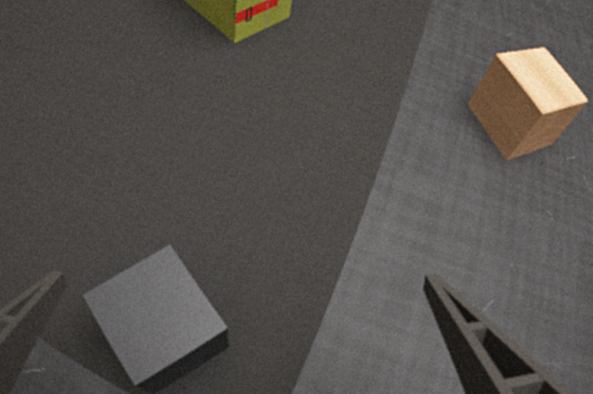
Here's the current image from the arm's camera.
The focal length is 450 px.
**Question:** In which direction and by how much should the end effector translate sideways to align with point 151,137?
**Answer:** Left by 5.0 cm

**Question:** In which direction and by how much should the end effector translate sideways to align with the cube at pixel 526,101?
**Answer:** Right by 13.5 cm

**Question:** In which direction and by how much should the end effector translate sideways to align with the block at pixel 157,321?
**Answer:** Left by 2.7 cm

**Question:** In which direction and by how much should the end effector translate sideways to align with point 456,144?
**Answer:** Right by 10.7 cm

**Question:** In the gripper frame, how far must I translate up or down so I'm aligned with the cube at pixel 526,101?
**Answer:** Up by 3.4 cm

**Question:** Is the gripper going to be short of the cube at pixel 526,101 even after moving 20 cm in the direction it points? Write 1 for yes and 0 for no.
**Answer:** 0

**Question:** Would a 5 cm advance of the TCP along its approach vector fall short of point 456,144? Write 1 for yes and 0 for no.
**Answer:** 1

